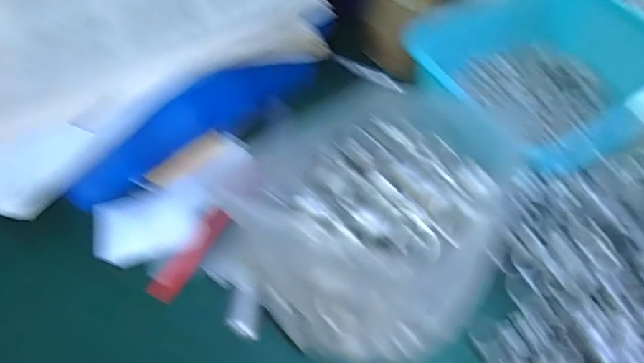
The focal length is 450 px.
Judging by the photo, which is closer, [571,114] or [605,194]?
[605,194]

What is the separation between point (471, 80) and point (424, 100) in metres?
0.07

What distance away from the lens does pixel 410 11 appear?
1.549 feet

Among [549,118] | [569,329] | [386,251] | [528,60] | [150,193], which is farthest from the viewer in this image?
[528,60]

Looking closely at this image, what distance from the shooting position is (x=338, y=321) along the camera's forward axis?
0.927ft

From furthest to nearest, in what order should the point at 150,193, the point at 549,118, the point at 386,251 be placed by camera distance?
the point at 549,118, the point at 150,193, the point at 386,251

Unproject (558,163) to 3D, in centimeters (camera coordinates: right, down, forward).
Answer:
(22.3, -1.7, 42.9)

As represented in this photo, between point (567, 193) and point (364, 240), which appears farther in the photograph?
point (567, 193)

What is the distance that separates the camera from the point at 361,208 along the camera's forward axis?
0.30m

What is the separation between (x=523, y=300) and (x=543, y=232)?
0.211ft

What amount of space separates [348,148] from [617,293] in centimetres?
24.1

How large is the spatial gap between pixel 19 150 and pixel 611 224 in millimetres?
478

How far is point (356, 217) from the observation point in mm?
297

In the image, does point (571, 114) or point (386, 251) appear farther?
point (571, 114)

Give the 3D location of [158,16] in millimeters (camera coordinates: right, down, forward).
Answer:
(-137, -138, 381)

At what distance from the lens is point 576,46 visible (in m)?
0.55

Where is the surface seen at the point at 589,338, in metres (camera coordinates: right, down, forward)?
(0.194, 0.113, 0.329)

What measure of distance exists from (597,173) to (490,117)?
0.11 meters

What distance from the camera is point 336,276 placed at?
0.938 ft

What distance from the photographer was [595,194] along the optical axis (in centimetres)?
41.2

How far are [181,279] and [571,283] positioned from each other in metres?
0.32

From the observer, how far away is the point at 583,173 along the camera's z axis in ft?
1.39

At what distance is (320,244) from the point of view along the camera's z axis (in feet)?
0.97
